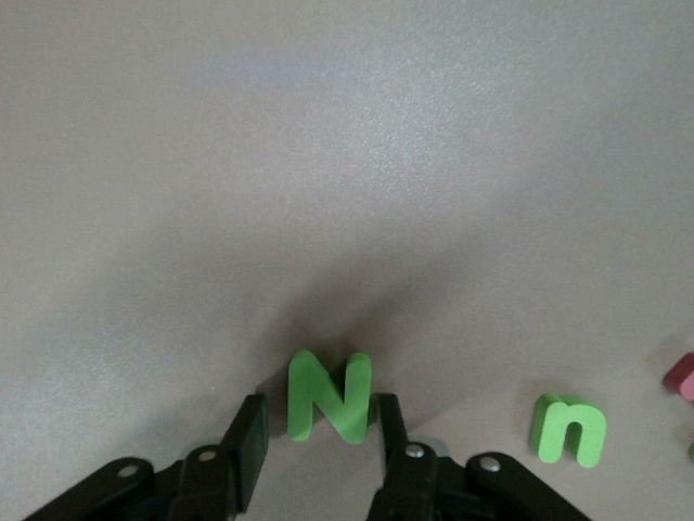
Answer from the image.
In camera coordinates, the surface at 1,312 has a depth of 5.9 in.
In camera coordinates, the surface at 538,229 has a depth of 5.9 in.
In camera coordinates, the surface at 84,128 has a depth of 5.6 in.
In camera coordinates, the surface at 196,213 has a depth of 5.8 in.
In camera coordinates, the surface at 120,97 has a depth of 5.6 in.
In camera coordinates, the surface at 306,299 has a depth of 6.0 in.
